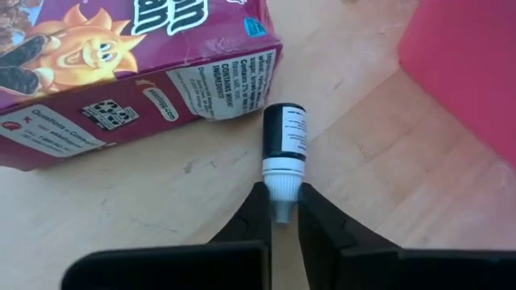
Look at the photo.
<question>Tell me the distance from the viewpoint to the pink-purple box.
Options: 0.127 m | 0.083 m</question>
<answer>0.083 m</answer>
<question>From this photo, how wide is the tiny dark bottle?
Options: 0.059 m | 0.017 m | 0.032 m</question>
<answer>0.017 m</answer>
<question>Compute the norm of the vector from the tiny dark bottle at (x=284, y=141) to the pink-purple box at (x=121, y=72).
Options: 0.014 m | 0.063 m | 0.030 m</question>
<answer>0.063 m</answer>
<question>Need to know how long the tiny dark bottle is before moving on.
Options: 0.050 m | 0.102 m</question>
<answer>0.050 m</answer>
